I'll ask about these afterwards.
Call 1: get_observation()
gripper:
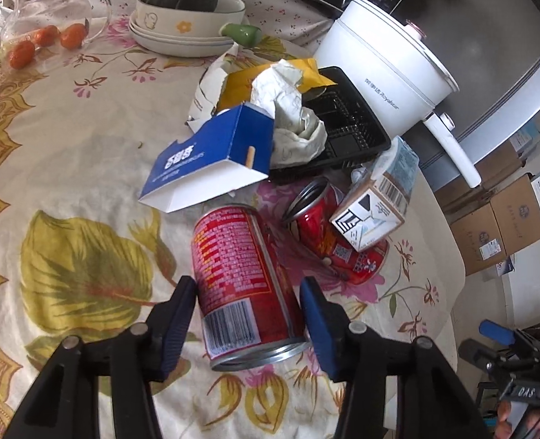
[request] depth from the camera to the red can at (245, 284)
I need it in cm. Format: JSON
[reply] {"result_cm": 10.2}
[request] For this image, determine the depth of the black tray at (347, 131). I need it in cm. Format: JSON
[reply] {"result_cm": 21.5}
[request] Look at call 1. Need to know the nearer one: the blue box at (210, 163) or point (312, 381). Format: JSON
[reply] {"result": "blue box at (210, 163)"}
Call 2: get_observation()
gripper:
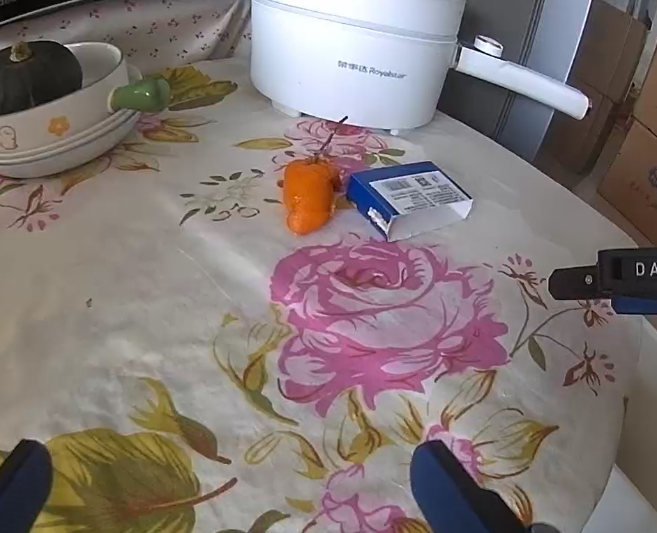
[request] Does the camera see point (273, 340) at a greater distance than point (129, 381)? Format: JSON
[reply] {"result": true}
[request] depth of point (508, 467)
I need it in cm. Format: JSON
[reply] {"result_cm": 20.3}
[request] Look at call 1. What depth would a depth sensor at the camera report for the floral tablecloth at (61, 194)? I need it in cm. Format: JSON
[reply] {"result_cm": 12.7}
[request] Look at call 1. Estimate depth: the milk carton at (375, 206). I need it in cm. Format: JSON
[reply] {"result_cm": 14.3}
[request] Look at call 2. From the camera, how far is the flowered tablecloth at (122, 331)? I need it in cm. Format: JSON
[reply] {"result_cm": 21.9}
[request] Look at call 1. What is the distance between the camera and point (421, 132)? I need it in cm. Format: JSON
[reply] {"result_cm": 49.7}
